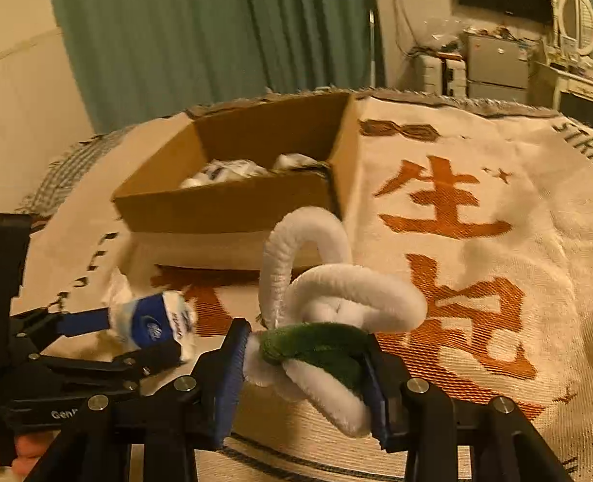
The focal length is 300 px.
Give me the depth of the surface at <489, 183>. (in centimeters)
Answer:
I'd say 31.3 centimeters.
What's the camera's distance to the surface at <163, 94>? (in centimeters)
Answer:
120.3 centimeters from the camera.
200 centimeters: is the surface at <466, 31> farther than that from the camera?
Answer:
nope
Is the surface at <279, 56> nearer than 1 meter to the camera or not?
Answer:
nope
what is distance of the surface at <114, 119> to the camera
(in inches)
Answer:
The surface at <114, 119> sits about 38.7 inches away.
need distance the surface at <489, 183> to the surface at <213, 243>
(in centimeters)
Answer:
That's roughly 32.5 centimeters.
